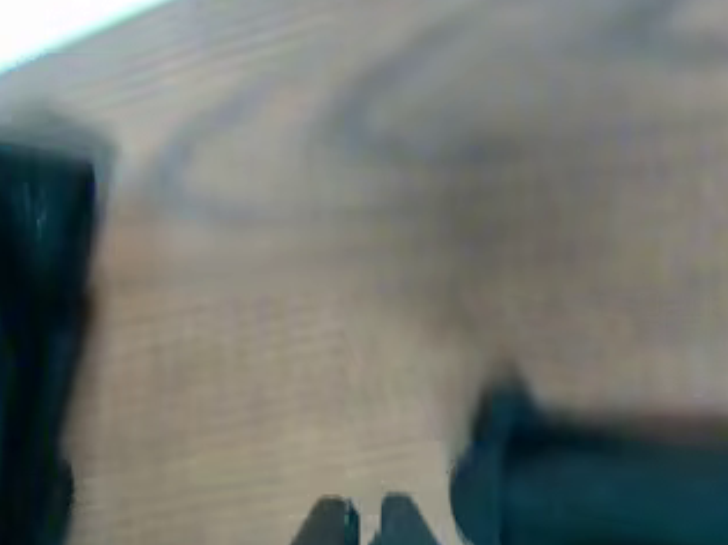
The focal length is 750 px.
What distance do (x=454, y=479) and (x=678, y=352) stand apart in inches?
3.19

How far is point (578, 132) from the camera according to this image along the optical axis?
0.261 meters

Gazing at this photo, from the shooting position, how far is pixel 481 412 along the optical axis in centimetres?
24.7

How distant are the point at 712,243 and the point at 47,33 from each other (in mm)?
301

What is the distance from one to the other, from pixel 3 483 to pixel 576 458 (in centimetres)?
21.1

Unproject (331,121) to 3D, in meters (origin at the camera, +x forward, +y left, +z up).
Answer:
(0.292, 0.013, 0.059)

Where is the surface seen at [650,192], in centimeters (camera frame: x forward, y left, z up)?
(24.9, -9.4, 2.6)

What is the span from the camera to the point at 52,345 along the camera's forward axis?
29.7 cm

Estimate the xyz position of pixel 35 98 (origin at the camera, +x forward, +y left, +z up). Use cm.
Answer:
(34.2, 15.2, 8.1)

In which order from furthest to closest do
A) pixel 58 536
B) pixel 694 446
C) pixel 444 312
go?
pixel 58 536 > pixel 444 312 > pixel 694 446

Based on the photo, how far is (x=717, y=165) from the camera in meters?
0.245

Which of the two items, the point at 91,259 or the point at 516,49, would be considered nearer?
the point at 516,49

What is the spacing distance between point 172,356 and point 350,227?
85 millimetres

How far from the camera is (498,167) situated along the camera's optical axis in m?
0.267

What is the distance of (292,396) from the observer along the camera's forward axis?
269 millimetres

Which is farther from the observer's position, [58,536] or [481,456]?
[58,536]

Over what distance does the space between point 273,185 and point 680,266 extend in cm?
14.9

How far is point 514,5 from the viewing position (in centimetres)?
28.0

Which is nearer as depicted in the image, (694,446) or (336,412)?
(694,446)

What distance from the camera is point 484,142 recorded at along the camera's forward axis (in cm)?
27.1

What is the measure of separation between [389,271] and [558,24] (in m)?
0.109

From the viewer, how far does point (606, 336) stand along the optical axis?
242 millimetres

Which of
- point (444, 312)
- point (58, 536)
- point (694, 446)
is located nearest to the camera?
point (694, 446)
